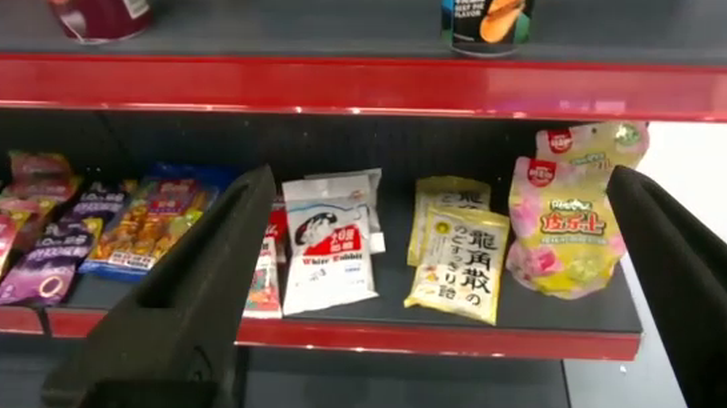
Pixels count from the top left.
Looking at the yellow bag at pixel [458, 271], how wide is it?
About 12.0 centimeters.
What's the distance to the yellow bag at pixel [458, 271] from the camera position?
About 65.1 centimeters.
